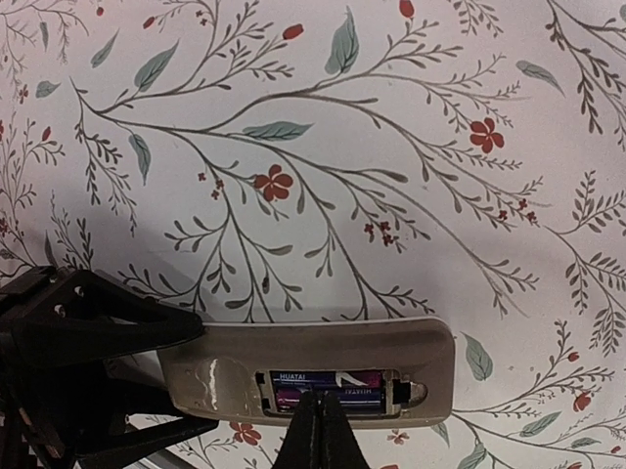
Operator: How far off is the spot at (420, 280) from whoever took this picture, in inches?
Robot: about 5.0 in
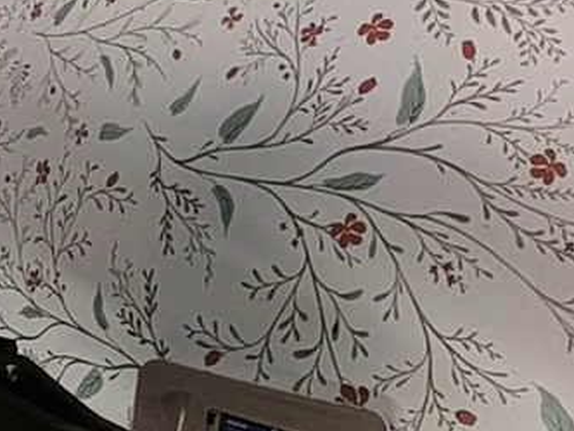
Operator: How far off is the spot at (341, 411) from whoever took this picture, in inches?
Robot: about 8.7 in
